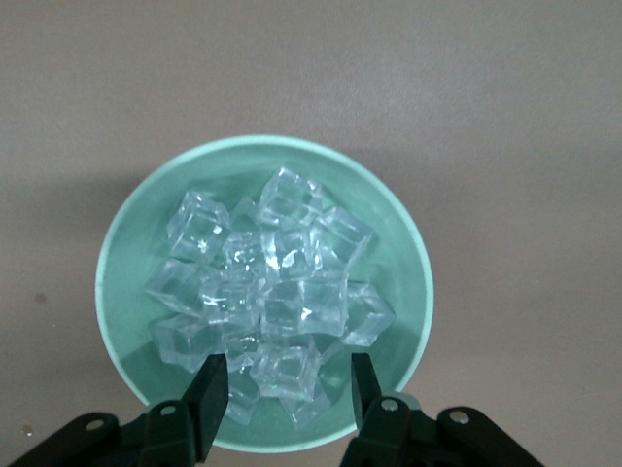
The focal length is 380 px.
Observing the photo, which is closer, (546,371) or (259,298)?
(259,298)

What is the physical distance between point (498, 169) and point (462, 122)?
0.031 m

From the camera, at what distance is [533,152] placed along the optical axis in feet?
0.619

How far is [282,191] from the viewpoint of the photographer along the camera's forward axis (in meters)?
0.162

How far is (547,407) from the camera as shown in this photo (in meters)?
0.220

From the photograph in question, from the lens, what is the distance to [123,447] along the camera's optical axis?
0.104 metres

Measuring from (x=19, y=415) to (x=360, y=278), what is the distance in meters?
0.216

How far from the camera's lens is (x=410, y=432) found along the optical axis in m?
0.105

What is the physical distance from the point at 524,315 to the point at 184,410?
18.3 cm

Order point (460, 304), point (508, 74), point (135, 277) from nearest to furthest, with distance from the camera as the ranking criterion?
point (135, 277) < point (508, 74) < point (460, 304)

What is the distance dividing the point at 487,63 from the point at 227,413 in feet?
0.673

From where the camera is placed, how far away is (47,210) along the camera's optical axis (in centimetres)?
19.2

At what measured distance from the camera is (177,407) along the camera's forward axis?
4.50 inches

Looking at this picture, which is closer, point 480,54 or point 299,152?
point 299,152

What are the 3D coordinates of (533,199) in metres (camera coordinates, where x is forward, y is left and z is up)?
(0.194, -0.114, 0.018)

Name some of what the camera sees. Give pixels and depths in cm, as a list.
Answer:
- cube (284, 374): 17.2 cm

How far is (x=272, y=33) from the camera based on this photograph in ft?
0.576

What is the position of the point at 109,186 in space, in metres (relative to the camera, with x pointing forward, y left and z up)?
(0.190, 0.104, 0.025)
